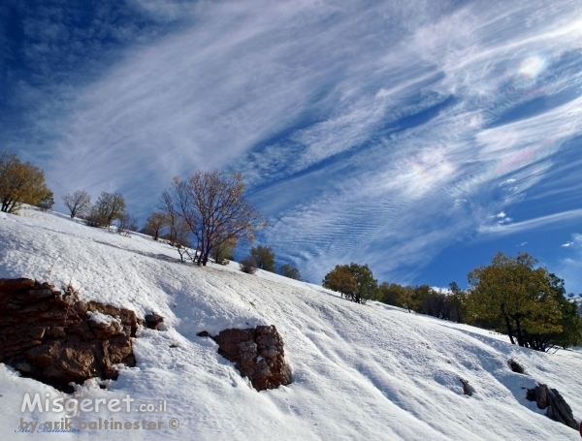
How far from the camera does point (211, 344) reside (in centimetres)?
1289

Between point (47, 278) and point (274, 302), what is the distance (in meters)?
12.1

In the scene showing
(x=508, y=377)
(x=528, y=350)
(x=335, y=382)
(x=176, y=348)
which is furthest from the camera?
(x=528, y=350)

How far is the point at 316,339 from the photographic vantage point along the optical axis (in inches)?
710

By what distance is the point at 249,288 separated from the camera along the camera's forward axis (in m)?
20.9

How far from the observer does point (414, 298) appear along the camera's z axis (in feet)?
241

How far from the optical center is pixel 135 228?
50.8m

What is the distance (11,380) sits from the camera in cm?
853

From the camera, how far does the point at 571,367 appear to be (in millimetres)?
25516

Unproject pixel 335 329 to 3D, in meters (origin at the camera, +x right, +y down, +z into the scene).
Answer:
(2.64, 6.51, 20.44)

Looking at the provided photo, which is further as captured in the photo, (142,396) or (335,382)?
(335,382)

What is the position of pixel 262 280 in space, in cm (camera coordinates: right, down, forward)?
(-215, 451, 2561)

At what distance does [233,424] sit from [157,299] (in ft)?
21.7

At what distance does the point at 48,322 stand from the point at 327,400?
958 centimetres

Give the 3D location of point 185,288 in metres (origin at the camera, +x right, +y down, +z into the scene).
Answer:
(-4.93, 3.18, 15.97)

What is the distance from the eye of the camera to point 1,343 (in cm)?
912

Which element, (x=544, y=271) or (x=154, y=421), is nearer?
(x=154, y=421)

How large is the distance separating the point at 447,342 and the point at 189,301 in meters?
17.5

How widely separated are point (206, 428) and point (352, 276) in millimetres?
44461

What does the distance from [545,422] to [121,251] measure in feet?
74.6

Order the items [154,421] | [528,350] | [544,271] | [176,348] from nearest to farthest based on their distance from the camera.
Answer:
[154,421], [176,348], [528,350], [544,271]

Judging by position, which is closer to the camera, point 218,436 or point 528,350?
point 218,436

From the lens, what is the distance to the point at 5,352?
9.03 m
